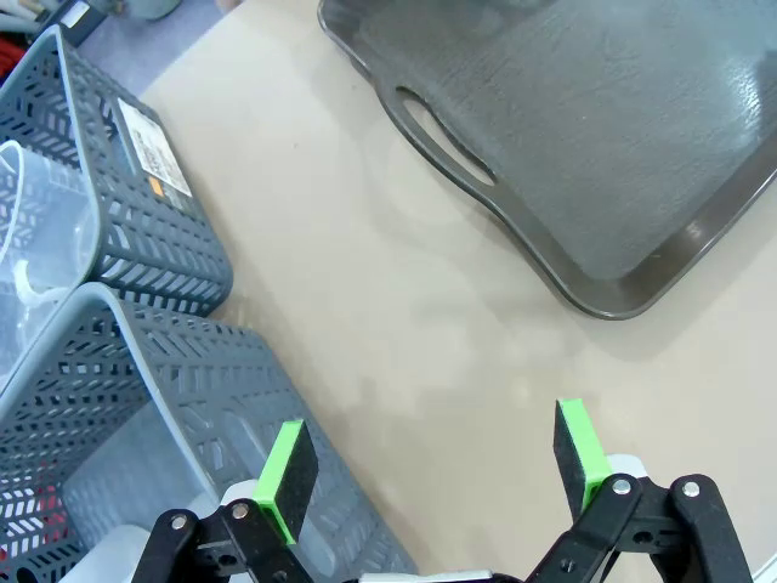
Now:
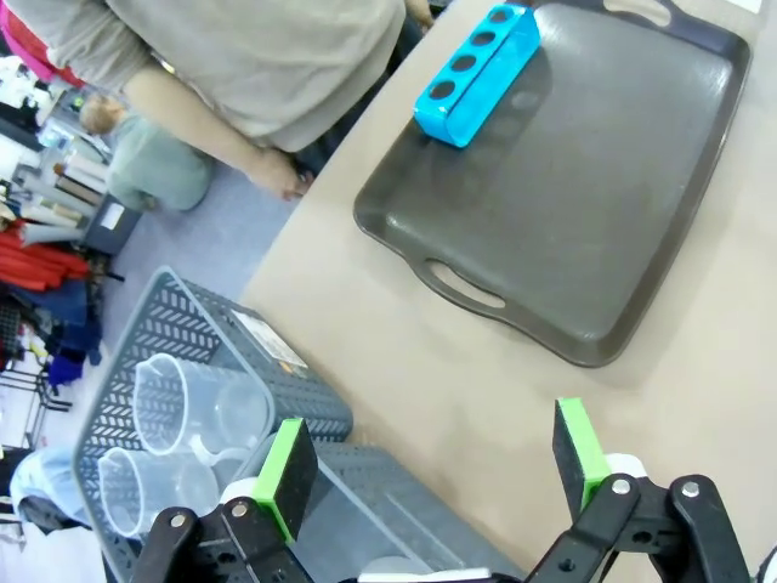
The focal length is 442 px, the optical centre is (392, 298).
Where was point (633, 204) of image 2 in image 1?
[698, 127]
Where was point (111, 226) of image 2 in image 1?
[68, 24]
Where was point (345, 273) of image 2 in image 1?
[281, 83]
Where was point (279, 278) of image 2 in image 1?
[197, 75]
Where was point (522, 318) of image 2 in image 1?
[515, 211]
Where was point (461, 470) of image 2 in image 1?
[362, 398]
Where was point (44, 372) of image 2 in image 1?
out of view
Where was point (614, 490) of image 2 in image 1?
on the gripper
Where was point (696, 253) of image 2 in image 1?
[754, 222]
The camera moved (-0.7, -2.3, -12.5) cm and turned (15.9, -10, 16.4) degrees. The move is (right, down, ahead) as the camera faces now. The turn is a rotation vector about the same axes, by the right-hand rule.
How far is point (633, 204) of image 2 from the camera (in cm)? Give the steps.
Match in image 1: (698, 127)
Lens distortion: too large to triangulate
Depth by eye ≈ 33.6 cm
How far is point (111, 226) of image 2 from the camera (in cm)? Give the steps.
Match in image 1: (68, 24)
Lens distortion: too large to triangulate
Depth by eye ≈ 236.0 cm
